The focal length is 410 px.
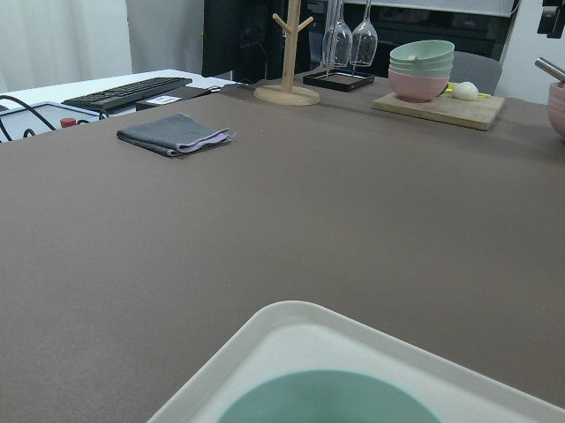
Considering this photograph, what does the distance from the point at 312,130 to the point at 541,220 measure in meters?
0.38

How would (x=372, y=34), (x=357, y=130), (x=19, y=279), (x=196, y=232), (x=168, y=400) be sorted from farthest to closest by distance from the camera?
(x=372, y=34) → (x=357, y=130) → (x=196, y=232) → (x=19, y=279) → (x=168, y=400)

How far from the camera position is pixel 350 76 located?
1.18 meters

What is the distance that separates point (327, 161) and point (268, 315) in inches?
13.46

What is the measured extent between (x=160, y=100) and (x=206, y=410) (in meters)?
0.84

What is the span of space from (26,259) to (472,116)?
80.6 centimetres

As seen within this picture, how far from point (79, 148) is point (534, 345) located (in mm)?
552

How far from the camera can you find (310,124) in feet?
2.44

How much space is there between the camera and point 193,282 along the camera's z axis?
31.9 cm

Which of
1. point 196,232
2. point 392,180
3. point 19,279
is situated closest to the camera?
point 19,279

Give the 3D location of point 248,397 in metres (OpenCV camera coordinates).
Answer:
(-0.019, 0.102, 0.228)

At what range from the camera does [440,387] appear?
0.24 meters

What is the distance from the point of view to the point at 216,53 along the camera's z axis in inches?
37.24

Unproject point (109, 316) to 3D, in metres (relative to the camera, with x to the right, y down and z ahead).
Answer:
(-0.118, 0.070, 0.279)

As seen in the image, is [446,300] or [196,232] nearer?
[446,300]

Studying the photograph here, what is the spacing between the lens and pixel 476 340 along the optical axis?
28.5cm

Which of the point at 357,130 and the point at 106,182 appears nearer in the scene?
the point at 106,182

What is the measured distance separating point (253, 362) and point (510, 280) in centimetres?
23.9

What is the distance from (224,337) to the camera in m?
0.27

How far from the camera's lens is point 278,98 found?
875 millimetres

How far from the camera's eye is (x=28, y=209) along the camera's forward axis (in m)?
0.40

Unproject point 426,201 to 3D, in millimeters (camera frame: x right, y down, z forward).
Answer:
(170, -15, 486)

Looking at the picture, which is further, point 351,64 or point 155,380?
point 351,64
